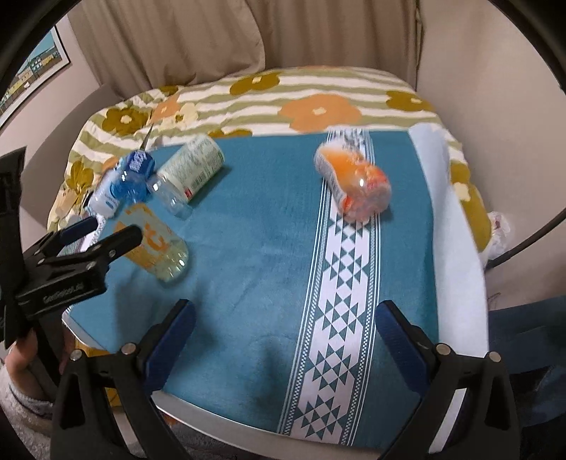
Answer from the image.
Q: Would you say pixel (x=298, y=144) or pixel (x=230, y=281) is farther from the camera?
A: Pixel (x=298, y=144).
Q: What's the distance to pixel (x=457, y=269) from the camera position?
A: 13.7 centimetres.
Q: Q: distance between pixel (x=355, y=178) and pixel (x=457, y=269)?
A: 12.6 centimetres.
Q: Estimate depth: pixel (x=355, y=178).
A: 19.1 centimetres.
